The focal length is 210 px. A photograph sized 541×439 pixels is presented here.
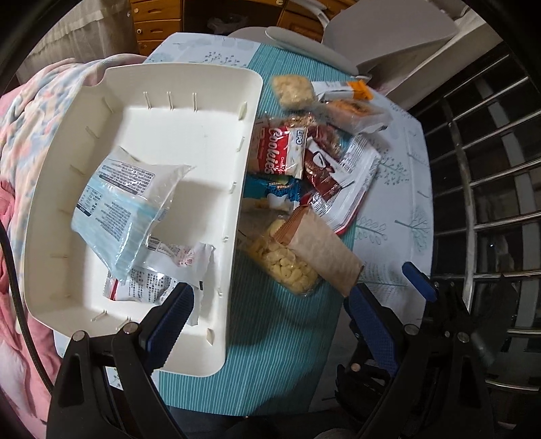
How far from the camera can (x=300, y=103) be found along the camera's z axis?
0.881 feet

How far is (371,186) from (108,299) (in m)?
0.429

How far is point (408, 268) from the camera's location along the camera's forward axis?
0.203 metres

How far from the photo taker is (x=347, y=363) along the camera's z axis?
0.267 m

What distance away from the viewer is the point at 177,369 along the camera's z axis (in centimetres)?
13.8

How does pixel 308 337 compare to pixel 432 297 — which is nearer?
pixel 432 297

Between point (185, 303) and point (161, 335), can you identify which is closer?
point (161, 335)

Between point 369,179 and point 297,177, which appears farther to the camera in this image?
point 369,179

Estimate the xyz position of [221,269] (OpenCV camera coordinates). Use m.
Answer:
(-0.057, 0.048, 0.239)

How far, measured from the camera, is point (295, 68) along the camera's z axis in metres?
0.315

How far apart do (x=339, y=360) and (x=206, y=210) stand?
29.2 centimetres

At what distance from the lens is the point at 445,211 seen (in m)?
0.425

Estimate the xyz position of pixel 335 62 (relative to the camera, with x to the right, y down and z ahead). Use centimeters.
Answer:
(14.7, -36.8, 33.3)

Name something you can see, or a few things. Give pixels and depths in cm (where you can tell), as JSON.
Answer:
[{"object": "white tray", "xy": [233, 216]}, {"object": "pale blue packet", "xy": [114, 199], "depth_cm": 17.6}]

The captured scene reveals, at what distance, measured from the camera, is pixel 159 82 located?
7.66 inches

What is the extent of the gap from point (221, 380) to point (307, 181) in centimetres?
28.6

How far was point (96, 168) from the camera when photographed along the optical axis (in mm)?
211

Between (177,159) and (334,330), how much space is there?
12.66 inches
